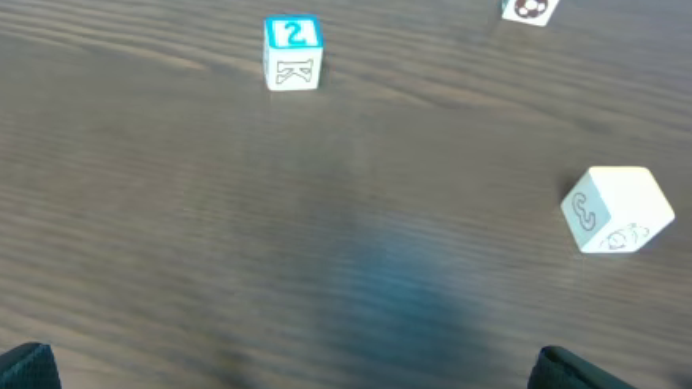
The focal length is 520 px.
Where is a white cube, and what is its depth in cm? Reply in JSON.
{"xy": [618, 209], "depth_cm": 22.6}
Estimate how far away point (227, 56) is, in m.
0.319
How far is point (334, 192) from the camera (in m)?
0.261
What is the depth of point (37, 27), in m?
0.325
